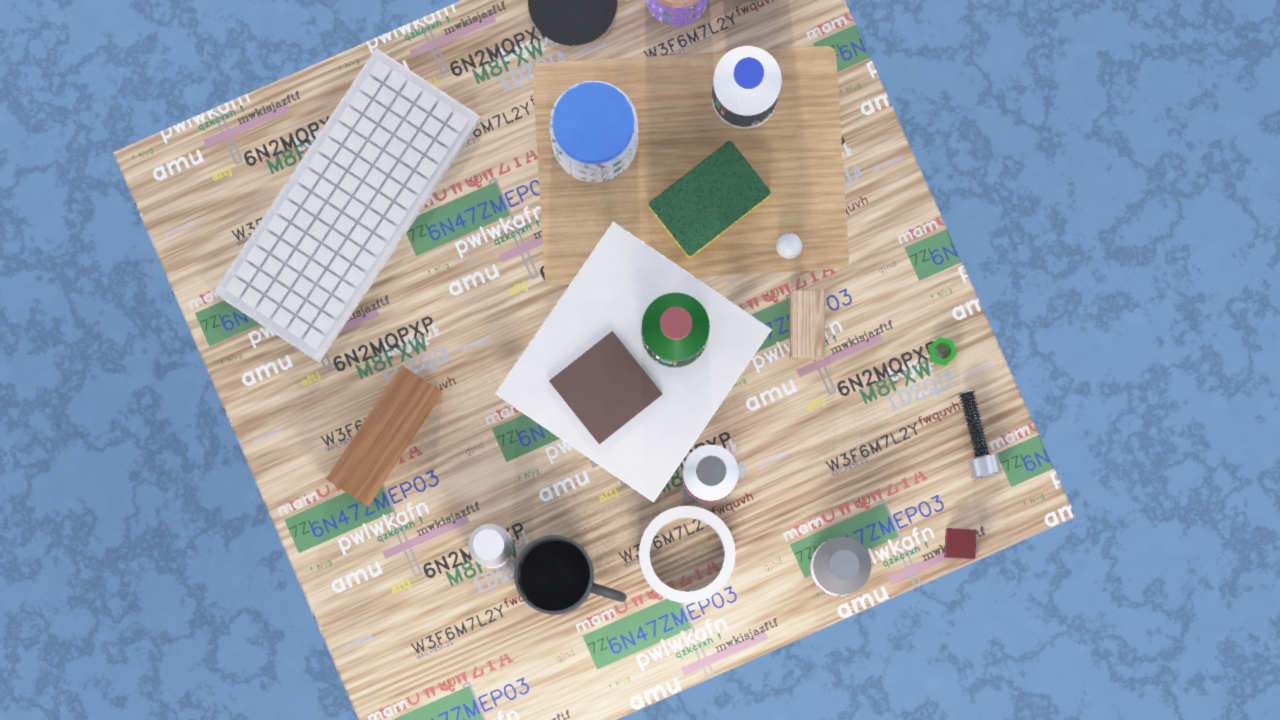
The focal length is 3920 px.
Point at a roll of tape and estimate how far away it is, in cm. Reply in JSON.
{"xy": [702, 517], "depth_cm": 394.9}
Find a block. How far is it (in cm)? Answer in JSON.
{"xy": [384, 435], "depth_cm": 395.9}
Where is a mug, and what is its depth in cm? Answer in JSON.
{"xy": [557, 576], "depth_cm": 398.9}
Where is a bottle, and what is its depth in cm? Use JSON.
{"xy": [490, 546], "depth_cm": 388.6}
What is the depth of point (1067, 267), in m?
4.620
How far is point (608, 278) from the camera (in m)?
3.814
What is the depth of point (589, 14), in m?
4.031
